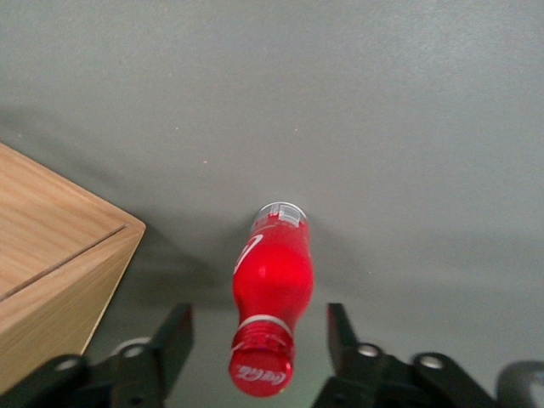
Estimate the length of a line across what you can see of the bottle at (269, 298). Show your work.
Physical span ≈ 4.3 cm
Edge pixels: (234, 297), (308, 301)
Span in the image = √((308 - 234)² + (301 - 297)²) = 74 px
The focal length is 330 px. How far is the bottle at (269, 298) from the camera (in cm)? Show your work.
Distance = focal length × physical span / span in the image = 330 × 4.3 / 74 = 19.2 cm
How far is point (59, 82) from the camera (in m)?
0.286
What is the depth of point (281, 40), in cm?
27.1
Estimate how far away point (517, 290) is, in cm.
32.2
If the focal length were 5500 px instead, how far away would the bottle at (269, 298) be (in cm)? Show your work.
Distance = focal length × physical span / span in the image = 5500 × 4.3 / 74 = 319.6 cm
